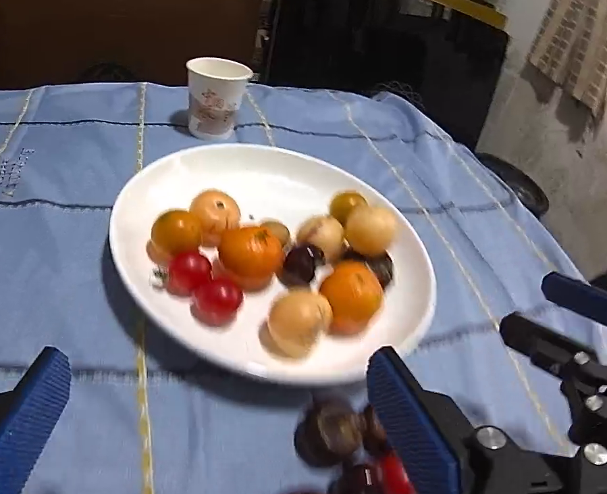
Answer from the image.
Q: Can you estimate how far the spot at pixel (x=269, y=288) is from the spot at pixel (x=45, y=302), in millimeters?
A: Roughly 162 mm
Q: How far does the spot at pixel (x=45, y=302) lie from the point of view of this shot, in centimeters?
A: Roughly 24.1 cm
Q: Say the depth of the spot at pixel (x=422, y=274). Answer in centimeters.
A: Roughly 33.4 cm
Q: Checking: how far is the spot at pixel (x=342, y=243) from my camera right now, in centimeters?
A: Roughly 33.2 cm
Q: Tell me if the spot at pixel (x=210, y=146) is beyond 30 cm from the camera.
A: Yep
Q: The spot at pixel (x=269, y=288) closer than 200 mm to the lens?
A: Nope
